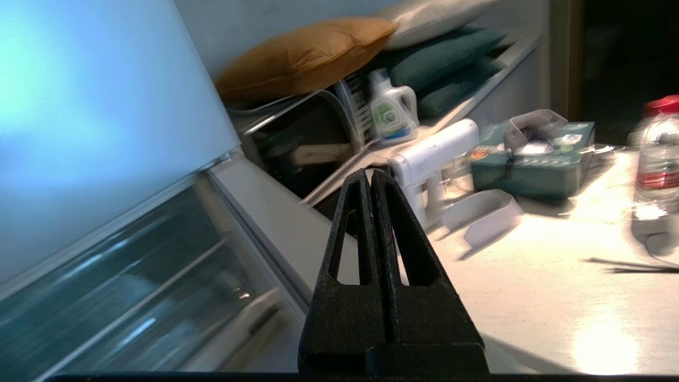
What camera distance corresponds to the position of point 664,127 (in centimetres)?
53.0

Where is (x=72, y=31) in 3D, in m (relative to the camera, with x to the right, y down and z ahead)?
(-0.335, -0.197, 0.418)

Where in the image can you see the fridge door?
(79,105)

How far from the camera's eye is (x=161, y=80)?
1.646 feet

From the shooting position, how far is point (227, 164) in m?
0.59

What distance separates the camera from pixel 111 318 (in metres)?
0.58

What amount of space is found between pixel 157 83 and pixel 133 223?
24.5 cm

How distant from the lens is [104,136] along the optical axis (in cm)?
45.6

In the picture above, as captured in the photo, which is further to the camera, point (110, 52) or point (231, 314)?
point (231, 314)

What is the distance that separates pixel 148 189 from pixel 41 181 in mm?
123

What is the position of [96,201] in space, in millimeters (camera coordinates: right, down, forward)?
(-335, 15, 459)

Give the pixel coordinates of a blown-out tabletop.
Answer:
(583, 296)

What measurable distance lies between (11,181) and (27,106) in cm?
9.0

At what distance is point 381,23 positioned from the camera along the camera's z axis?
103.0 centimetres

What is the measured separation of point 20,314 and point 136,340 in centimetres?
18.2

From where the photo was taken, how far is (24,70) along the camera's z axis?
1.285ft

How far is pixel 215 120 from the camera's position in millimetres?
576

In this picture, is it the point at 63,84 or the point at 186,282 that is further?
the point at 186,282

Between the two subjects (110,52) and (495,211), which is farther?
(495,211)
